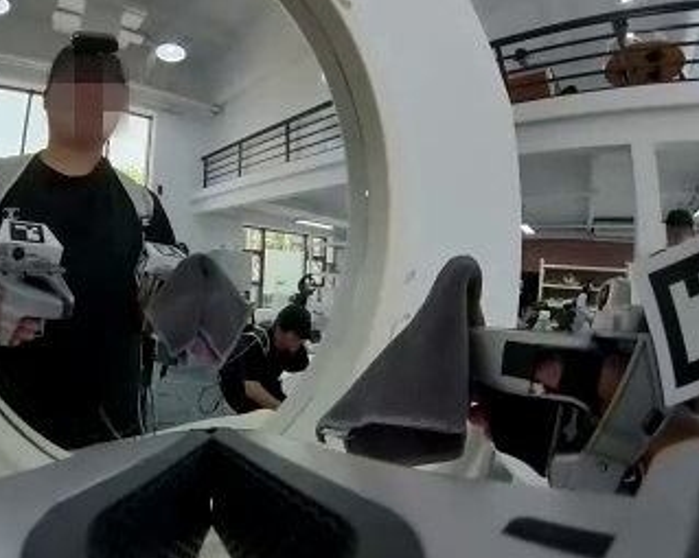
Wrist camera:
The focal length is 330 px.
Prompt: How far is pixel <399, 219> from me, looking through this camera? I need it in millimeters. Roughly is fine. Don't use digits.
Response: four hundred fifty-five millimetres

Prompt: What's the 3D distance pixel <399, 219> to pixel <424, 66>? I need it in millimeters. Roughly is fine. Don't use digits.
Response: three hundred nine millimetres

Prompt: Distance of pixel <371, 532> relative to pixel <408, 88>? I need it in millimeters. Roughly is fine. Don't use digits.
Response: five hundred fifty-three millimetres

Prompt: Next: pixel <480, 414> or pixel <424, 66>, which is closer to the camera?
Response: pixel <480, 414>

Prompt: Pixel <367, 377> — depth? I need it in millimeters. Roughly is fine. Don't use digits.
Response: one hundred ninety millimetres

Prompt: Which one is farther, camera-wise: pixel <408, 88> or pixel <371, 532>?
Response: pixel <408, 88>

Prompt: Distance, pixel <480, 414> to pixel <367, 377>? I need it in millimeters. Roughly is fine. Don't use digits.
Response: one hundred millimetres

